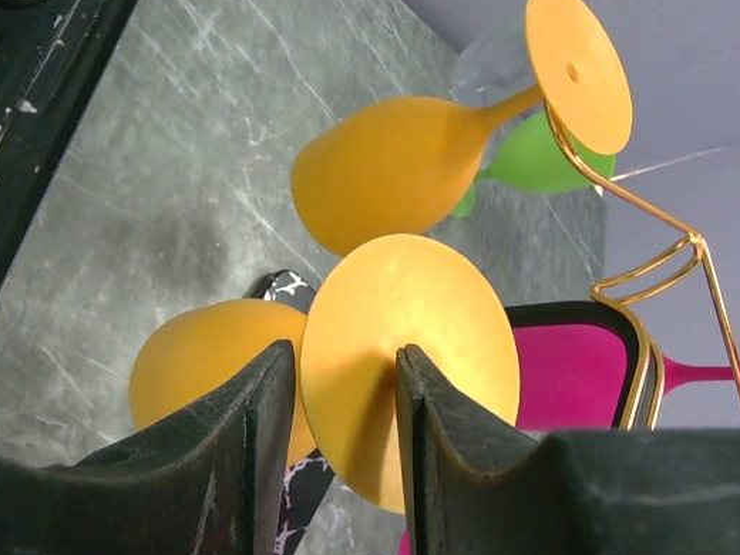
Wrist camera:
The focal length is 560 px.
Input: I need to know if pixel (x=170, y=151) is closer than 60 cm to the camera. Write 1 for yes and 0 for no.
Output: 1
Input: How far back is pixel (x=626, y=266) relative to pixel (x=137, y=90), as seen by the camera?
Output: 42.1 cm
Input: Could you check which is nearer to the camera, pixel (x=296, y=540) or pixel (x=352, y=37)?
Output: pixel (x=296, y=540)
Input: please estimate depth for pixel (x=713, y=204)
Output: 75.9 cm
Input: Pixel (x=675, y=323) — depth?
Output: 73.9 cm
